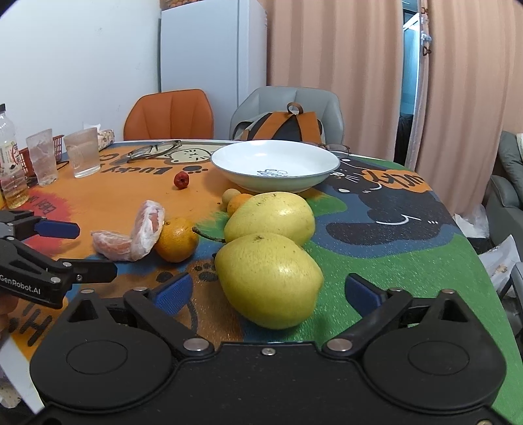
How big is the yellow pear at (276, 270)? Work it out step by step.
Real span ≈ 5.8 cm
Opposite edges: (237, 310), (300, 247)
Span in the image = √((300 - 237)² + (310 - 247)²) = 89 px
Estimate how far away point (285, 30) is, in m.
1.26
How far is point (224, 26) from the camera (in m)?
0.94
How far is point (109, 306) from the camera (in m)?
0.07
